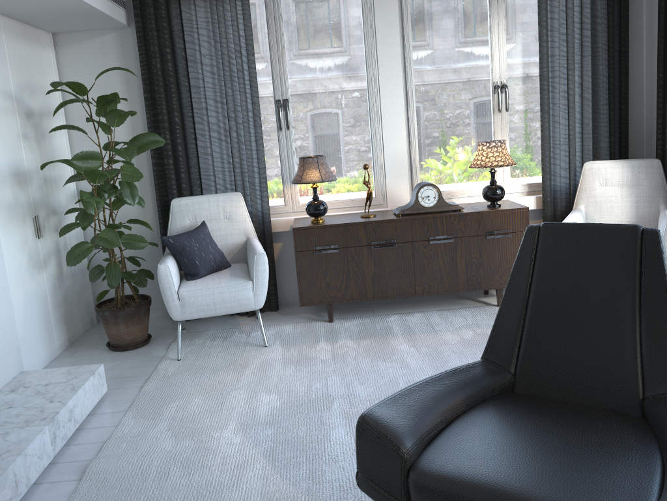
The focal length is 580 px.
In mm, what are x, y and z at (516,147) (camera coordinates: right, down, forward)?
(1224, -535, 3853)

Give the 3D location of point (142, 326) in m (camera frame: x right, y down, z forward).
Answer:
(-1.11, 0.58, 3.36)

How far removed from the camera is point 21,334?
116 inches

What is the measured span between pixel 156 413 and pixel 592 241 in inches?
74.9

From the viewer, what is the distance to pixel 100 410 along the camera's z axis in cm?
259

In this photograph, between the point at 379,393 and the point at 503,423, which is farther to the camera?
the point at 379,393

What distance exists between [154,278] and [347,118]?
1593mm

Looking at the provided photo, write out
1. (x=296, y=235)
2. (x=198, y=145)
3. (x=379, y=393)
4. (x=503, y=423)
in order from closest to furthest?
(x=503, y=423)
(x=379, y=393)
(x=296, y=235)
(x=198, y=145)

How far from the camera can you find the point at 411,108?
3.76 metres

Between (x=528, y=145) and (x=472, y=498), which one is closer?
(x=472, y=498)

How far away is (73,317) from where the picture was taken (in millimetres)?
3566

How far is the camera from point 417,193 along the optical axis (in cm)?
345

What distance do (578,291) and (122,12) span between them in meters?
3.07

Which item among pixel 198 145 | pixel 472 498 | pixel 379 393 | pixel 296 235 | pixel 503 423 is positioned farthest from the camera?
pixel 198 145

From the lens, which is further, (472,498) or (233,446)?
(233,446)

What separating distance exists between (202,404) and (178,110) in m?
1.87

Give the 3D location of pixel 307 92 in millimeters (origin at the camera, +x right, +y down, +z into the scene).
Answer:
(-171, -875, 3747)

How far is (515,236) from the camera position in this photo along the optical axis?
3.42m

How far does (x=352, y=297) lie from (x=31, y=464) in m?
1.89

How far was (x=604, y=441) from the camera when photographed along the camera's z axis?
1383mm

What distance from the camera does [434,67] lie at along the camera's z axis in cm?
375

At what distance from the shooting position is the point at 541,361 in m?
1.68

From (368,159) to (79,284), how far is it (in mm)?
2035
